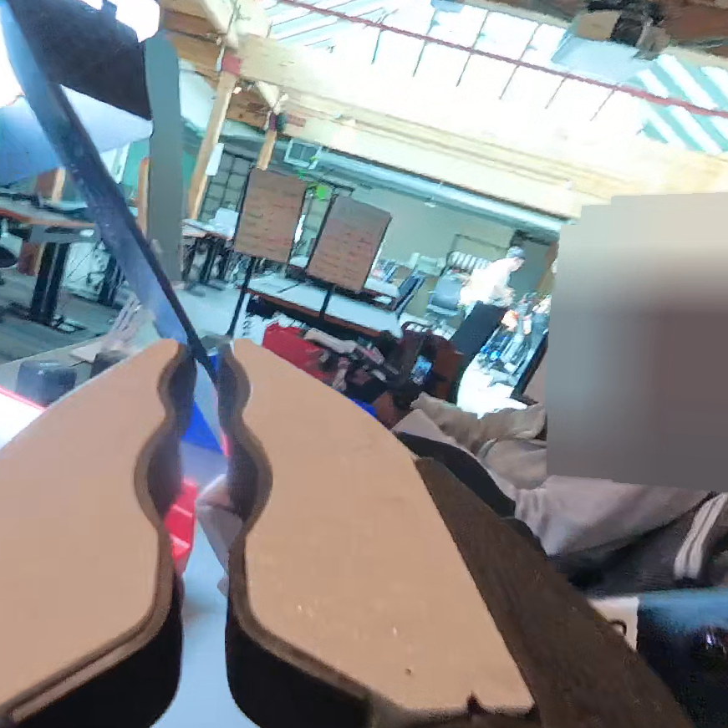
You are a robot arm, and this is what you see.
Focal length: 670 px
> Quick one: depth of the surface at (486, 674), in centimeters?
The depth is 7 centimeters.
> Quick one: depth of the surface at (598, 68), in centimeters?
The depth is 504 centimeters.
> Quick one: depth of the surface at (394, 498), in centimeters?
The depth is 9 centimeters.
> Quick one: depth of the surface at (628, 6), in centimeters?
The depth is 462 centimeters.
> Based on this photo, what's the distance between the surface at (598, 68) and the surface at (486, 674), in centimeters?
approx 550 centimeters
